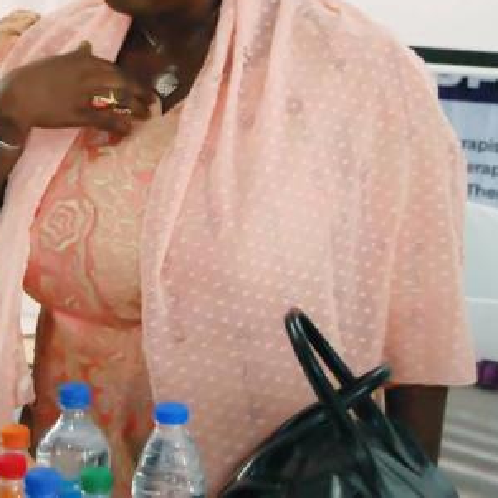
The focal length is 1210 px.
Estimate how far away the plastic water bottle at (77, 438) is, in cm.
133.2
